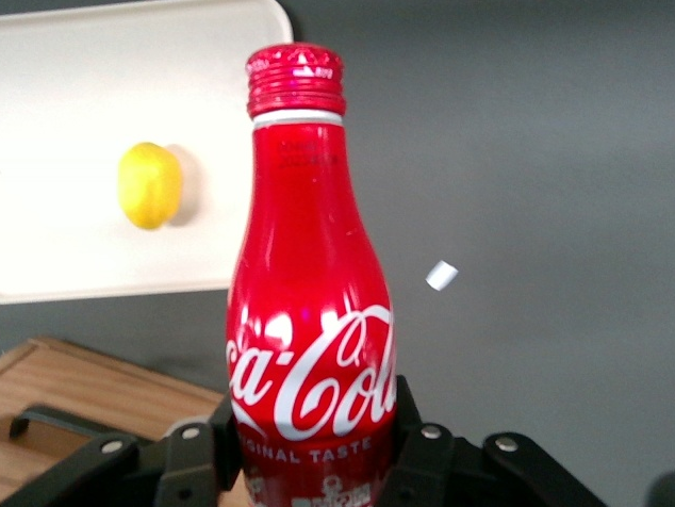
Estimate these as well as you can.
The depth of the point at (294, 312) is 10 centimeters.
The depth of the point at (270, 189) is 11 centimeters.
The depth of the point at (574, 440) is 49 centimeters.
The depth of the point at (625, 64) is 36 centimeters.
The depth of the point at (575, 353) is 45 centimeters.
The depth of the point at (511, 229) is 41 centimeters.
